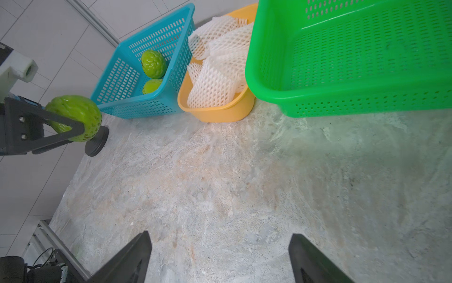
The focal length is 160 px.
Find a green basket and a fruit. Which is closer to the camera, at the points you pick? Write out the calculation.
Green basket: pixel (339, 57), depth: about 27.1 cm
Fruit: pixel (154, 66), depth: about 48.8 cm
Depths: 27.1 < 48.8
Closer: green basket
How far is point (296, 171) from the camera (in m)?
0.244
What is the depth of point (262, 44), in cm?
24.7
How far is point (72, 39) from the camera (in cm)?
60.9
